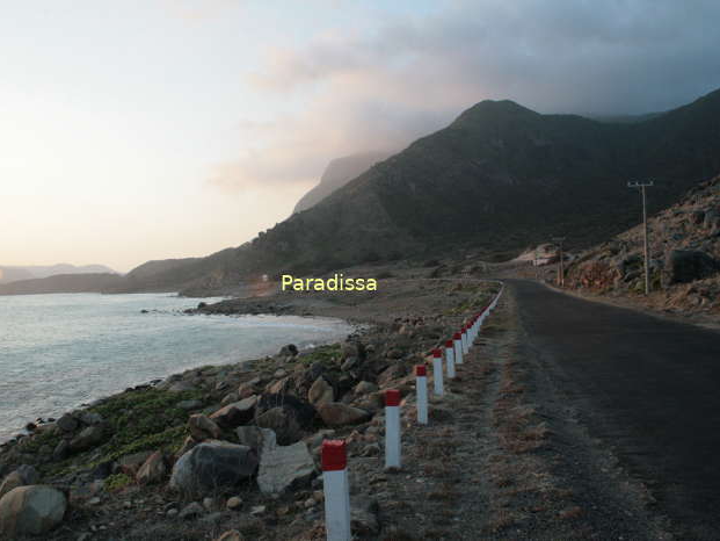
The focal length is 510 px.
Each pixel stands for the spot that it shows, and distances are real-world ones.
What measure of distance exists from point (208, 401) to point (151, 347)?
792 inches

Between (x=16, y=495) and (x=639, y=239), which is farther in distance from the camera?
(x=639, y=239)

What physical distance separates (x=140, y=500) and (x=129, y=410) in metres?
9.97

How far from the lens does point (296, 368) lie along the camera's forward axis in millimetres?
18399

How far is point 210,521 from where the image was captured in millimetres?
5119

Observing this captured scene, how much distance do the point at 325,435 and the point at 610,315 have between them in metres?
19.8

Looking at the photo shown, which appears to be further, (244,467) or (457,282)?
(457,282)

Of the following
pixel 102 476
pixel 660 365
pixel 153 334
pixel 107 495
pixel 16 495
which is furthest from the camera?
pixel 153 334

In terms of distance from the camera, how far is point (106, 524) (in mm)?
5420

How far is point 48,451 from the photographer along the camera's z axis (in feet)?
40.0

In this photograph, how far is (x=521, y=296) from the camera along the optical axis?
37747mm

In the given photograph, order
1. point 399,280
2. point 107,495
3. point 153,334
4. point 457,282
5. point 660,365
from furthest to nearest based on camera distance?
1. point 399,280
2. point 457,282
3. point 153,334
4. point 660,365
5. point 107,495

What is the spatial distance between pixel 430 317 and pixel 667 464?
91.4 feet

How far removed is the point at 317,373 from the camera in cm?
1387

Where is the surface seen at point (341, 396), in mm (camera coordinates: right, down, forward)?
(-462, 3105, 12593)

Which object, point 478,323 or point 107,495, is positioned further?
point 478,323

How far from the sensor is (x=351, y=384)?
1364 cm

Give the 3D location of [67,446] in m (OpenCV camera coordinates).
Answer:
(-7.07, 4.26, 12.20)

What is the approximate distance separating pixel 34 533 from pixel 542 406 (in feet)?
23.6

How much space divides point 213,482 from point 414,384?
6.04m

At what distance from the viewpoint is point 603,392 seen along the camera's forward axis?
9435 mm

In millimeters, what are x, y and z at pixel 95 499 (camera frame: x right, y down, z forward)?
(-3346, 2899, 6385)

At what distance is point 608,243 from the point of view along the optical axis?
4921 cm
